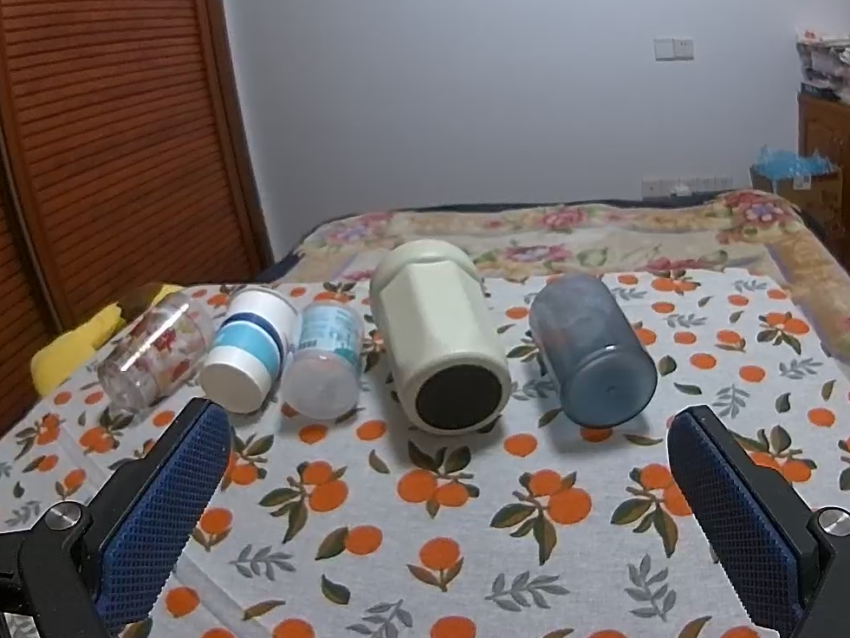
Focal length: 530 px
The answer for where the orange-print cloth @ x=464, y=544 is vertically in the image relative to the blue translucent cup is down.
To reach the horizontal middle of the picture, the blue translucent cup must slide left.
